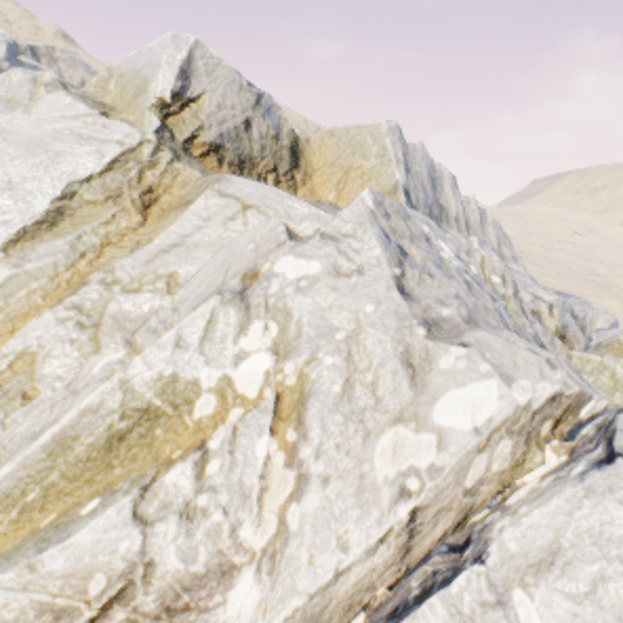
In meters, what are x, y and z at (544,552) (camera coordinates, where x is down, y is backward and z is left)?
(2.02, -6.11, -2.05)

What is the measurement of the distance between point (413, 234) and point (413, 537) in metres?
5.56

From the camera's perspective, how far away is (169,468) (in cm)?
814

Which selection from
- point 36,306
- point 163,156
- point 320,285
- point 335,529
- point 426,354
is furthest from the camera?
point 163,156

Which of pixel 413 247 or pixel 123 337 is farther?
pixel 123 337

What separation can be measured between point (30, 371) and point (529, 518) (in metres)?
10.1

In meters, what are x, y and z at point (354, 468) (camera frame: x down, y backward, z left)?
(1.49, -7.14, -0.48)

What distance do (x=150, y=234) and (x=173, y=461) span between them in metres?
8.36

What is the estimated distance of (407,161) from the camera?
1995 cm

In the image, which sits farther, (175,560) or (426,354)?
(426,354)

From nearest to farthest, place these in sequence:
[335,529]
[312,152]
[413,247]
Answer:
[335,529]
[413,247]
[312,152]

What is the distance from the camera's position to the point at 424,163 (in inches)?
831

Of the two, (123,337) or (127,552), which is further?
(123,337)

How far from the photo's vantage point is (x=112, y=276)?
562 inches

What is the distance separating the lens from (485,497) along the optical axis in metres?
8.09

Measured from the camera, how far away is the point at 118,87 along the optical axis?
18299 millimetres

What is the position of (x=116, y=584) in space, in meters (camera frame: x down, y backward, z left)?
(2.55, -7.48, 1.84)

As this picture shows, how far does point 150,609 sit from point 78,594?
71 centimetres

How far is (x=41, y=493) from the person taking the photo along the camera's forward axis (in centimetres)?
884

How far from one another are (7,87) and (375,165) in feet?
34.1

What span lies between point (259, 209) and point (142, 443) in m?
7.03

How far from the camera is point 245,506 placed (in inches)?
285

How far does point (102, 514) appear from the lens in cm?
756
